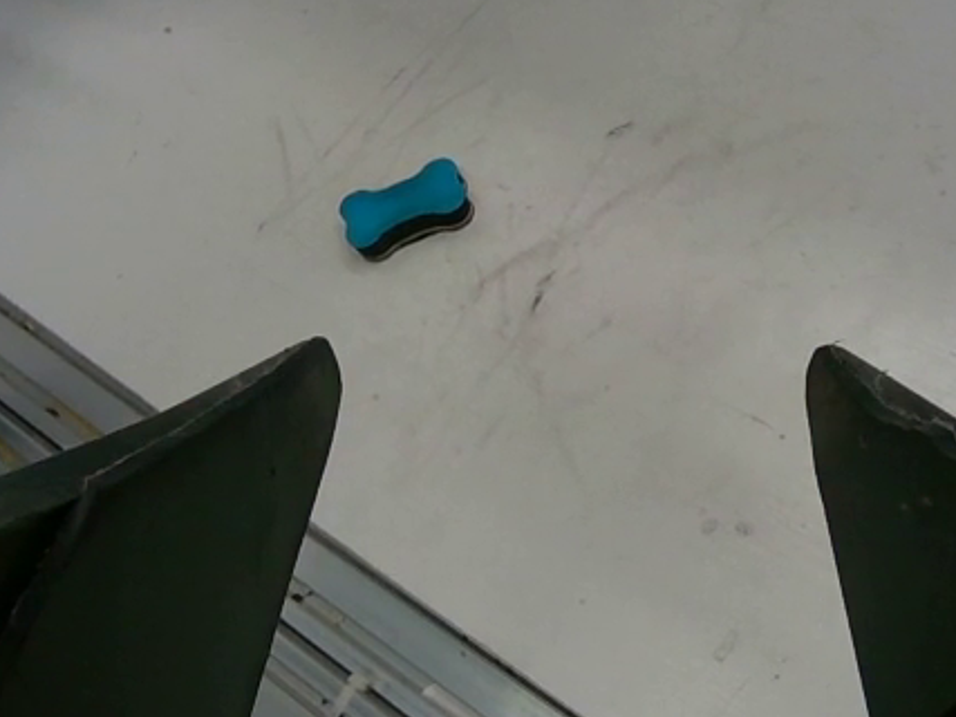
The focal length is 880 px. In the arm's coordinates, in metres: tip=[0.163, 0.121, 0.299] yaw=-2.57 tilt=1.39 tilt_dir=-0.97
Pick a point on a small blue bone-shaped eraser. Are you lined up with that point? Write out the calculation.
Small blue bone-shaped eraser: pixel (390, 218)
Where the gripper would land if lowered vertically: (705, 599)
Offset right in the image ≈ -0.164 m
Offset up in the image ≈ 0.203 m
Image right, in the arm's axes = (cos(yaw), sin(yaw)) = (cos(-2.57), sin(-2.57)) = (-0.841, -0.541)
Image up, in the arm's axes = (-sin(yaw), cos(yaw)) = (0.541, -0.841)
Move = offset right · image right + offset up · image up = -0.164 · (-0.841, -0.541) + 0.203 · (0.541, -0.841) = (0.248, -0.082) m
Target = tip + move = (0.163, 0.121) + (0.248, -0.082) = (0.411, 0.039) m
Distance to move = √(0.248² + (-0.082)²) = 0.261 m
Lined up (within 0.02 m)? 0.261 ≥ 0.02, so no
